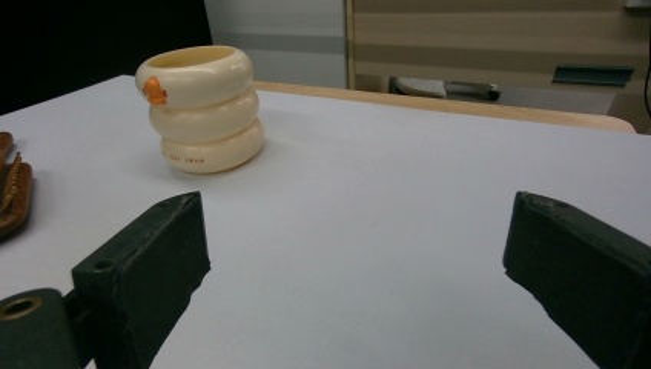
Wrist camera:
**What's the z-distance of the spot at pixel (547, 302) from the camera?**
8.0 cm

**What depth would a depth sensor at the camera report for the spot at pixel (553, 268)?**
7.7 cm

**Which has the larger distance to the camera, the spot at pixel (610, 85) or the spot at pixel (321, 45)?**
the spot at pixel (321, 45)

